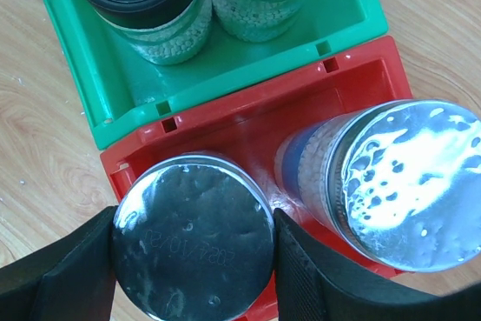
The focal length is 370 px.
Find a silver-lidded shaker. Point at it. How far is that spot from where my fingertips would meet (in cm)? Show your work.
Where the fingertips would meet: at (195, 215), depth: about 14.9 cm
Silver-lidded shaker: at (194, 223), depth: about 12.0 cm
Ahead = object depth - fingertip depth = 12.0 - 14.9 = -2.9 cm
Right of the fingertips: about 0.1 cm
Down from the fingertips: about -0.1 cm
Distance = sqrt(ahead^2 + right^2 + down^2) = sqrt((-2.9)^2 + 0.1^2 + (-0.1)^2) = 2.9 cm
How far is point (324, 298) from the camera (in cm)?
7.3
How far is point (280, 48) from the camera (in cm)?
26.7
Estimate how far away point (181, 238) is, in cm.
12.0
